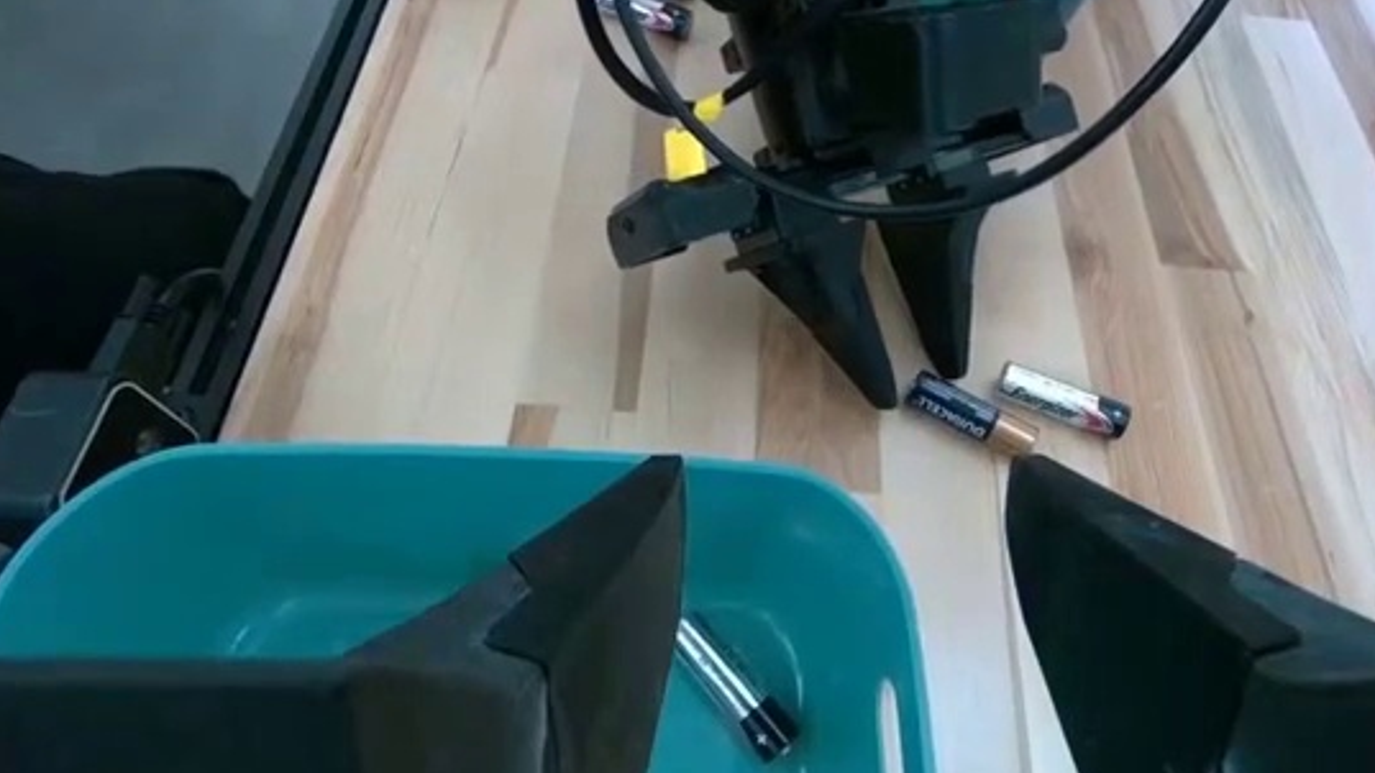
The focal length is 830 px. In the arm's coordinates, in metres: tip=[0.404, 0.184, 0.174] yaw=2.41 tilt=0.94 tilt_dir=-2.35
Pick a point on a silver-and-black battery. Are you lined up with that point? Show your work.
Silver-and-black battery: pixel (743, 705)
Where the gripper would land if lowered vertically: (768, 714)
Gap right in the image ≈ -0.008 m
Gap up in the image ≈ 0.003 m
Image right, in the arm's axes = (cos(yaw), sin(yaw)) = (cos(2.41), sin(2.41)) = (-0.744, 0.668)
Image up, in the arm's axes = (-sin(yaw), cos(yaw)) = (-0.668, -0.744)
Move = gap right · image right + gap up · image up = -0.008 · (-0.744, 0.668) + 0.003 · (-0.668, -0.744) = (0.004, -0.008) m
New position = tip + move = (0.404, 0.184) + (0.004, -0.008) = (0.408, 0.176) m
Distance to move = √(0.004² + (-0.008)²) = 0.009 m
Lined up (within 0.02 m)? 0.009 < 0.02, so yes
